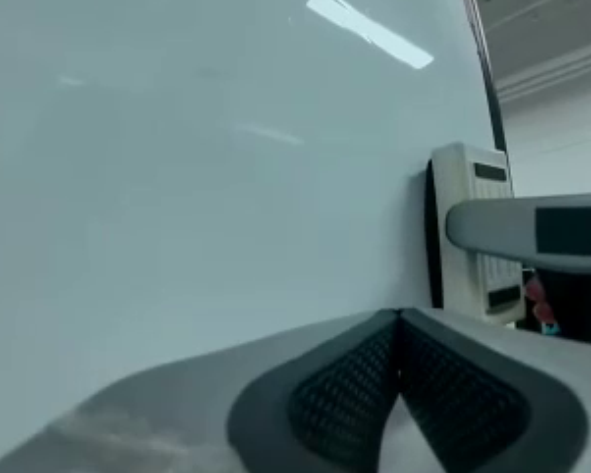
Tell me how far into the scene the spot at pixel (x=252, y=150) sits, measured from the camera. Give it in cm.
It's roughly 14.6 centimetres from the lens.

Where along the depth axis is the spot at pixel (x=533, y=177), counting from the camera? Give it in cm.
About 221.0 centimetres from the camera.

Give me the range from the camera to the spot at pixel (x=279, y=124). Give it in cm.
15.2 centimetres from the camera.

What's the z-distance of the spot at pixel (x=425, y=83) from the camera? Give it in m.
That's 0.207 metres.

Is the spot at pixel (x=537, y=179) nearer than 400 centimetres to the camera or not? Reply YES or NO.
YES

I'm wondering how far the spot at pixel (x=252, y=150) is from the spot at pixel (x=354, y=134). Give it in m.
Close to 0.067 metres.

